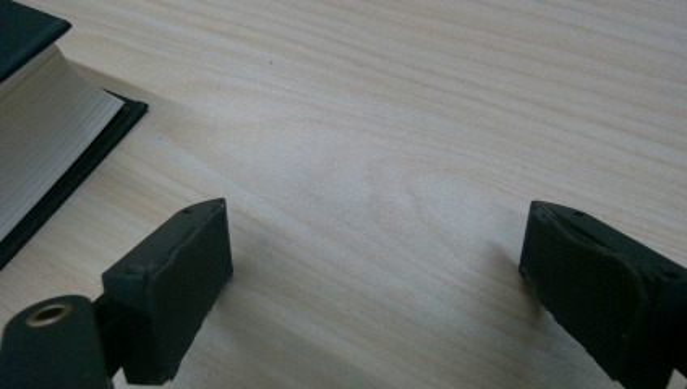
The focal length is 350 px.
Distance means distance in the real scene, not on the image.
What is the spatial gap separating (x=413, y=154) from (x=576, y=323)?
0.067 m

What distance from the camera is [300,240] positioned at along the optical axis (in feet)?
0.344

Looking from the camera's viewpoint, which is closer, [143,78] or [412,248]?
[412,248]

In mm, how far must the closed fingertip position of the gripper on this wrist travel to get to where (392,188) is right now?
11

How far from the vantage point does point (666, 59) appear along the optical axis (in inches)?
5.52

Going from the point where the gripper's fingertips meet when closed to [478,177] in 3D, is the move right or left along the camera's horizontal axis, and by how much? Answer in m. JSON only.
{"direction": "right", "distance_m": 0.036}

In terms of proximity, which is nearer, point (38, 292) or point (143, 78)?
point (38, 292)

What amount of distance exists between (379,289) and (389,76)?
0.269ft

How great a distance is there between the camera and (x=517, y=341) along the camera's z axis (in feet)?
0.299

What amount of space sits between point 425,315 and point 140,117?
0.386 feet

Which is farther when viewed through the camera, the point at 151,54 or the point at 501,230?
the point at 151,54

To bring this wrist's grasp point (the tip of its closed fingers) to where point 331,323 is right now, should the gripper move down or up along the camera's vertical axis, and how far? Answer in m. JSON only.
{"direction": "down", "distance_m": 0.028}

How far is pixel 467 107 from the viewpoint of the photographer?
129mm

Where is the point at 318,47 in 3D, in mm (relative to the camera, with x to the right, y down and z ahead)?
(-10, -60, 144)

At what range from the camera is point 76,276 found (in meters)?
0.100

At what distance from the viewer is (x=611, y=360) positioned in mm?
62

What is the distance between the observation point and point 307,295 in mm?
97

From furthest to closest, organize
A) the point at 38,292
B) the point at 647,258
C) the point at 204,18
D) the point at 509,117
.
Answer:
the point at 204,18, the point at 509,117, the point at 38,292, the point at 647,258

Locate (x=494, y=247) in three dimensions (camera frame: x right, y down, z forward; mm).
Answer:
(45, 16, 104)

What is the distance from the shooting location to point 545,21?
5.96 inches

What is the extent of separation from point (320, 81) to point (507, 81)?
7.2 cm

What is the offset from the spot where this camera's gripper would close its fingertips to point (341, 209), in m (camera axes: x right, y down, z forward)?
(-0.009, -0.002, -0.003)

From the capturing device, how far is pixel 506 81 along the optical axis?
0.442ft

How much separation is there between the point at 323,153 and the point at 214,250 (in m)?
0.054

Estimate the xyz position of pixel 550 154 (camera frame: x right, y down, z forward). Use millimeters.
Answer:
(70, -13, 119)

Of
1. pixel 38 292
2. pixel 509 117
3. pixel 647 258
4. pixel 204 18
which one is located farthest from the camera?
pixel 204 18

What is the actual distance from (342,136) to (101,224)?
81 mm
